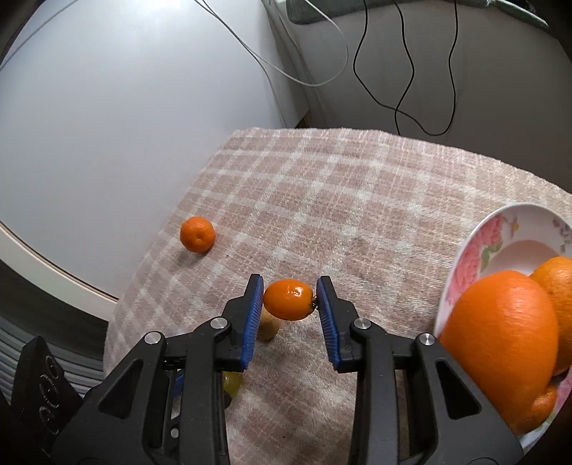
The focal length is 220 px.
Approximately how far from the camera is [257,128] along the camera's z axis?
320mm

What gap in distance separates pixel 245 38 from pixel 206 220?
0.383 m

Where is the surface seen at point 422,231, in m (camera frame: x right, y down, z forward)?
(0.106, 0.005, 0.150)

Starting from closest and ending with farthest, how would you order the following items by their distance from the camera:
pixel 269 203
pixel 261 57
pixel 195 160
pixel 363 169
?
pixel 363 169 < pixel 269 203 < pixel 195 160 < pixel 261 57

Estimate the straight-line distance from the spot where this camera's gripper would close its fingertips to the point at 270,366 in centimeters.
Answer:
6.9

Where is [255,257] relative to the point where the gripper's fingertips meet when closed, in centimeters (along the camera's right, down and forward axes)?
(-3.0, -0.8, 6.7)

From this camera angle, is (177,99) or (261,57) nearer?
(177,99)

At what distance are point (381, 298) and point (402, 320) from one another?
0.023m

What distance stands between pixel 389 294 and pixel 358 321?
0.240 ft

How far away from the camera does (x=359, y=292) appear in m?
0.147

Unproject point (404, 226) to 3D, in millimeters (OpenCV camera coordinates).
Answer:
(93, 1, 158)

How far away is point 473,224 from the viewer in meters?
0.132

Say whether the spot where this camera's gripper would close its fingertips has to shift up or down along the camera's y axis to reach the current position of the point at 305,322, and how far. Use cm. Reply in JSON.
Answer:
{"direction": "down", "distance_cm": 3.4}

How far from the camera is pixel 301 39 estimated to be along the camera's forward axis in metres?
0.366

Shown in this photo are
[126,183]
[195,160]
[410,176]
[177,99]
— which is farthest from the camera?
[195,160]

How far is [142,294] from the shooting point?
22.7cm

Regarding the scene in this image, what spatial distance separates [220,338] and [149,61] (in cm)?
36.0

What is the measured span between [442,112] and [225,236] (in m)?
0.495

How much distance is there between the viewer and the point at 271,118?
45.4 centimetres

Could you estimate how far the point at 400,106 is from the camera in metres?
0.383

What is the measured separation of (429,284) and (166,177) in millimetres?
354

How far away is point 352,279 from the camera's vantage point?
15.4 centimetres

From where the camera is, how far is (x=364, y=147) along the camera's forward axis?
0.218 m

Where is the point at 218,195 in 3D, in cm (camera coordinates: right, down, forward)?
(-8.7, -3.9, 26.8)

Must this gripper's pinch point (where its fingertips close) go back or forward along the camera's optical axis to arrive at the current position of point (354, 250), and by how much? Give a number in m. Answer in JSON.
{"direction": "forward", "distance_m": 0.036}

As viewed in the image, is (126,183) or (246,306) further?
(126,183)

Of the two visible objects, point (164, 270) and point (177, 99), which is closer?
point (164, 270)
